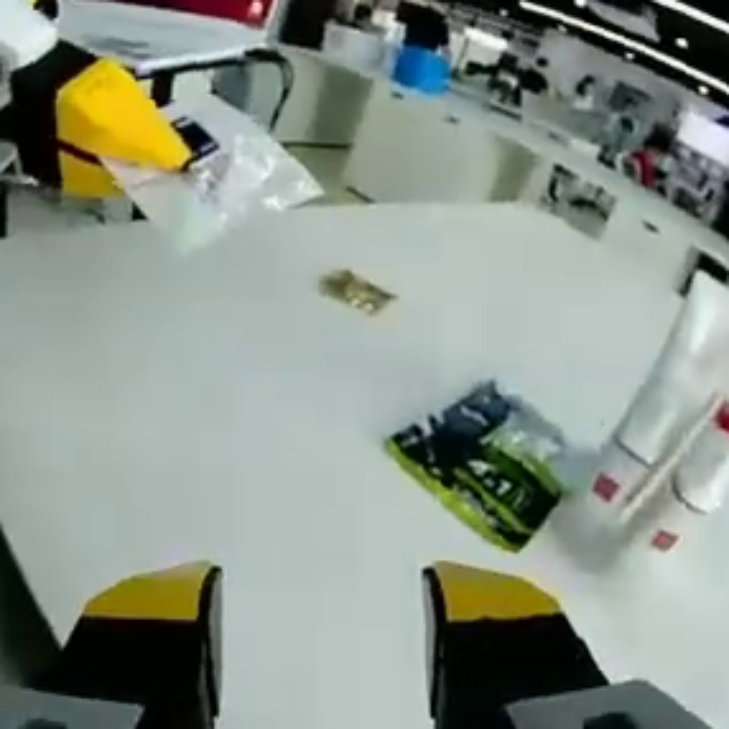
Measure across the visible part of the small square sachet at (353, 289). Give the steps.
Real span ≈ 7.1 cm
Edge pixels: (321, 275), (386, 305)
Span in pixels = √((386 − 321)² + (305 − 275)²) = 72 px
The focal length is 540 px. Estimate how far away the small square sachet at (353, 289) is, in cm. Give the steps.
Depth = focal length × real span ÷ span in pixels = 540 × 7.1 ÷ 72 = 53.2 cm
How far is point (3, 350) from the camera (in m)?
0.319
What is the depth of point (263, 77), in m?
3.567
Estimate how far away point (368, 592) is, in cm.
25.2
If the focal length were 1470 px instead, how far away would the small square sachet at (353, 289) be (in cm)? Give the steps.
Depth = focal length × real span ÷ span in pixels = 1470 × 7.1 ÷ 72 = 145.0 cm
